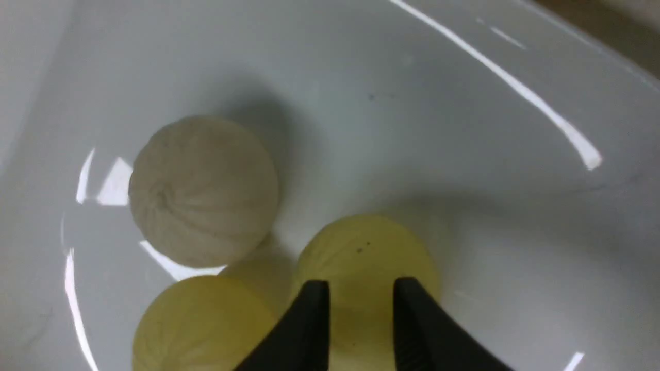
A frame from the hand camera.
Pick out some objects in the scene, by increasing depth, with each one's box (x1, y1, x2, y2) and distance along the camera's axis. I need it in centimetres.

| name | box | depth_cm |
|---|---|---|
| beige round vegetable | [293, 215, 440, 371] | 13.2 |
| white bowl | [0, 0, 660, 371] | 15.0 |
| beige round vegetable | [132, 276, 275, 371] | 15.6 |
| beige round vegetable | [129, 116, 278, 267] | 15.6 |

